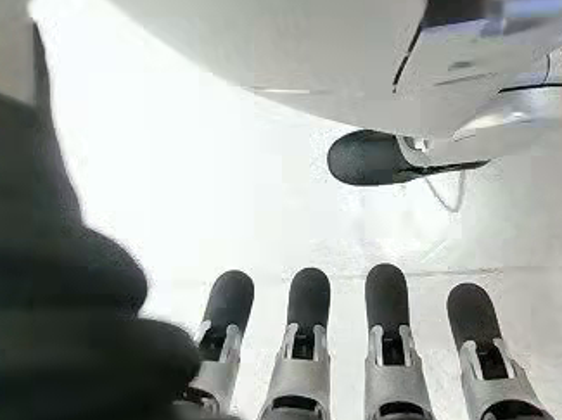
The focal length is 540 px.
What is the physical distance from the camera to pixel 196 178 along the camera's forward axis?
432mm

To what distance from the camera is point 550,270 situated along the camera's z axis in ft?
1.212

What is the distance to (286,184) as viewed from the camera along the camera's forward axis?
0.406 metres

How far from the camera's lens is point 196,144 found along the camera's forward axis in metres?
0.428

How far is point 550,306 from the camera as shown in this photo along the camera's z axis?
14.65 inches
